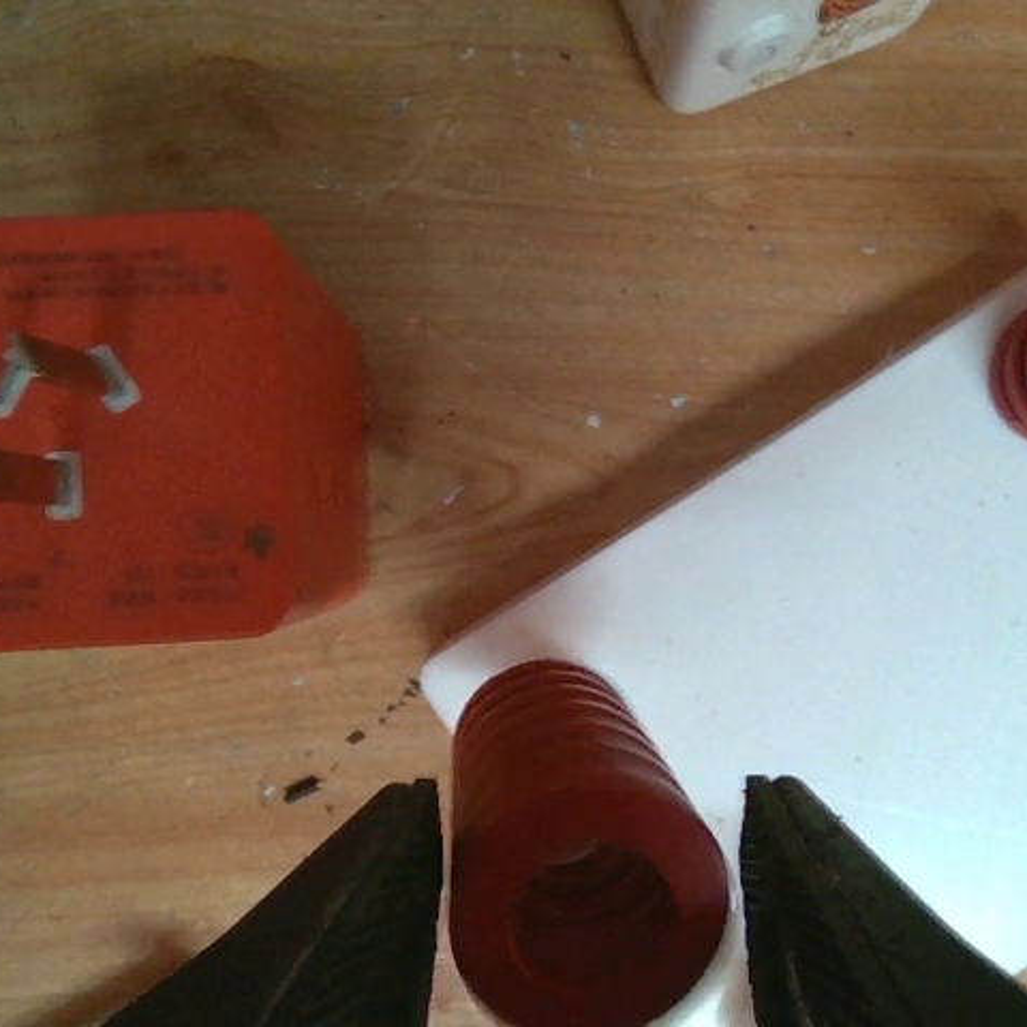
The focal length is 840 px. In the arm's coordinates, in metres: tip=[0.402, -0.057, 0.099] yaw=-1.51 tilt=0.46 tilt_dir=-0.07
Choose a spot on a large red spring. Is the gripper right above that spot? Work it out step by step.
Large red spring: at (589, 908)
Spot straight below the gripper: (587, 817)
Error right in the picture ~ -0.001 m
Error up in the picture ~ -0.010 m
Picture right, in the arm's axes = (cos(yaw), sin(yaw)) = (cos(-1.51), sin(-1.51)) = (0.061, -0.998)
Picture up, in the arm's axes = (-sin(yaw), cos(yaw)) = (0.998, 0.061)
Move = error right * picture right + error up * picture up = -0.001 * (0.061, -0.998) + (-0.010) * (0.998, 0.061) = (-0.010, 0.000) m
Goal = tip + move = (0.402, -0.057) + (-0.010, 0.000) = (0.392, -0.057) m
Length of the move = sqrt((-0.010)**2 + 0.000**2) = 0.010 m
Lined up (within 0.02 m)? 0.010 < 0.02, so yes
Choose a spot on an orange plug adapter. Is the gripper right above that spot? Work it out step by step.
Orange plug adapter: at (123, 396)
Spot straight below the gripper: (587, 817)
Error right in the picture ~ -0.063 m
Error up in the picture ~ 0.052 m
Picture right, in the arm's axes = (cos(yaw), sin(yaw)) = (cos(-1.51), sin(-1.51)) = (0.061, -0.998)
Picture up, in the arm's axes = (-sin(yaw), cos(yaw)) = (0.998, 0.061)
Move = error right * picture right + error up * picture up = -0.063 * (0.061, -0.998) + 0.052 * (0.998, 0.061) = (0.048, 0.066) m
Goal = tip + move = (0.402, -0.057) + (0.048, 0.066) = (0.450, 0.009) m
Length of the move = sqrt(0.048**2 + 0.066**2) = 0.082 m
Lined up (within 0.02 m)? 0.082 >= 0.02, so no
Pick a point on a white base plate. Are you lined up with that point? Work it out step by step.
White base plate: at (974, 630)
Spot straight below the gripper: (587, 817)
Error right in the picture ~ 0.082 m
Error up in the picture ~ 0.012 m
Picture right, in the arm's axes = (cos(yaw), sin(yaw)) = (cos(-1.51), sin(-1.51)) = (0.061, -0.998)
Picture up, in the arm's axes = (-sin(yaw), cos(yaw)) = (0.998, 0.061)
Move = error right * picture right + error up * picture up = 0.082 * (0.061, -0.998) + 0.012 * (0.998, 0.061) = (0.017, -0.081) m
Goal = tip + move = (0.402, -0.057) + (0.017, -0.081) = (0.419, -0.138) m
Length of the move = sqrt(0.017**2 + (-0.081)**2) = 0.083 m
Lined up (within 0.02 m)? 0.083 >= 0.02, so no
